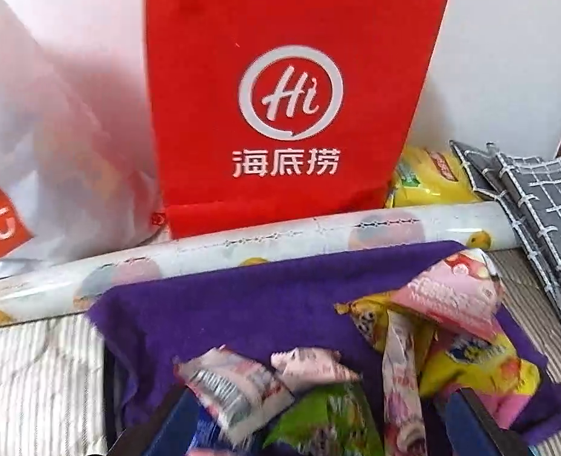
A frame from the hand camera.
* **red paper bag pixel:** column 291, row 104
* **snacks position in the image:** column 345, row 370
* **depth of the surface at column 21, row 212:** 9.7 inches.
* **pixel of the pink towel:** Pink towel not visible.
